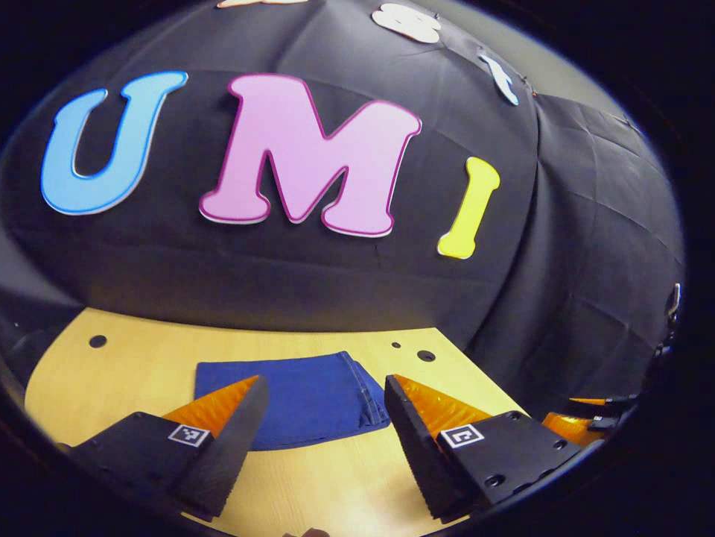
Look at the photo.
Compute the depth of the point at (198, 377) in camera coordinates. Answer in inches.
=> 13 in.
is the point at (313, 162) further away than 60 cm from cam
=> No.
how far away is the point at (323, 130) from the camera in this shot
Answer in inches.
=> 12 in.
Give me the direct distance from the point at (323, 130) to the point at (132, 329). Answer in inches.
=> 25 in.
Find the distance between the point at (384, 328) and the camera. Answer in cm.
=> 63 cm.
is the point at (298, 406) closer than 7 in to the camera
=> No.
